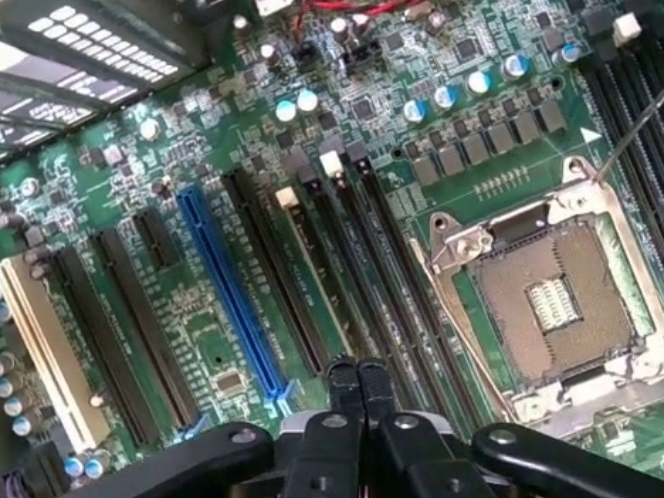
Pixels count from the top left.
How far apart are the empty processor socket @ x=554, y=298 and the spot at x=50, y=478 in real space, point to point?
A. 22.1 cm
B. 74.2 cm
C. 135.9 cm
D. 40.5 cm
A
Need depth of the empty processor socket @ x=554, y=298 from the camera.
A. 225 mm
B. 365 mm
A
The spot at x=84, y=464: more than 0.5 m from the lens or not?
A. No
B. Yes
A
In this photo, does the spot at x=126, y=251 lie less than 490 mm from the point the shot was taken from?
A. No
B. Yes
B
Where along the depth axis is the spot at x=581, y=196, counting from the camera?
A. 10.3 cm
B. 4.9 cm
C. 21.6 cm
C
